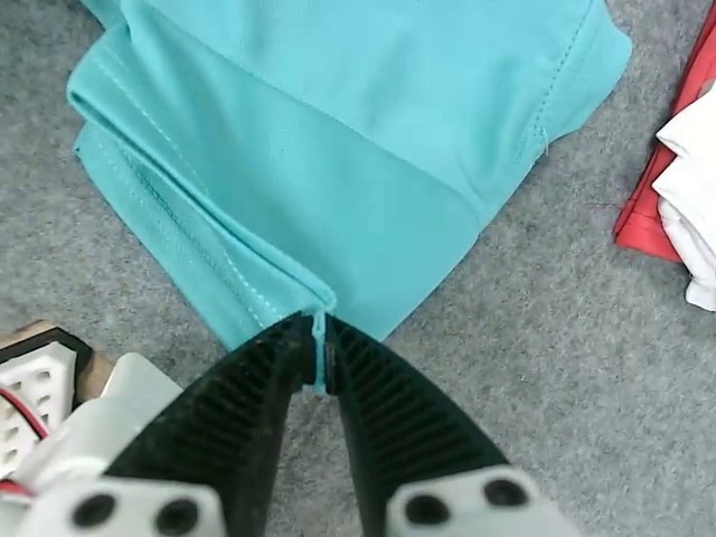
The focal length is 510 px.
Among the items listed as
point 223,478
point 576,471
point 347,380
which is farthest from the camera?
point 576,471

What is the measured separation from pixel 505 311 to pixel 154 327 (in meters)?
0.163

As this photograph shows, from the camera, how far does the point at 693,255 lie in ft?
0.828

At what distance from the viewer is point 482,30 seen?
0.667 feet

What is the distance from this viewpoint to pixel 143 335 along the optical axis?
20.5 centimetres

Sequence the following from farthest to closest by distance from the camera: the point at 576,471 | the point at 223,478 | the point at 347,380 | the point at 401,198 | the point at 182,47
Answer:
1. the point at 576,471
2. the point at 401,198
3. the point at 182,47
4. the point at 347,380
5. the point at 223,478

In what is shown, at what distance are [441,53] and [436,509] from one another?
17.6 centimetres

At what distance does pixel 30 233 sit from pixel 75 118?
45 millimetres

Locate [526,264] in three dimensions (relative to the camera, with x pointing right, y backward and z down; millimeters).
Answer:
(86, -251, 1)

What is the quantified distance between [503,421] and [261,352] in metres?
0.192

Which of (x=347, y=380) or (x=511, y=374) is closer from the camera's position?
(x=347, y=380)

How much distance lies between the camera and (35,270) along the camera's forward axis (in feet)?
0.624

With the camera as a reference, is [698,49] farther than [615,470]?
No

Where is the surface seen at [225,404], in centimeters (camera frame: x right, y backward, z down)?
(-2.4, -9.9, 2.8)

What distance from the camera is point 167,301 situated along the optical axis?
20.5cm

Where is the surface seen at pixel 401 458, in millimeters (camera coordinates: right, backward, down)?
(8, -88, 34)

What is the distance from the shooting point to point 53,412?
185 mm

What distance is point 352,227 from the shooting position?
0.685 feet

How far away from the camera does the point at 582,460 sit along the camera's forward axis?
0.955ft

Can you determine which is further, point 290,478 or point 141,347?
point 290,478

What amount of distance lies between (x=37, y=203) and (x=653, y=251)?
27.5cm

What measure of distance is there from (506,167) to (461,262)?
0.049 m

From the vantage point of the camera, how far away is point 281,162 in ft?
0.645
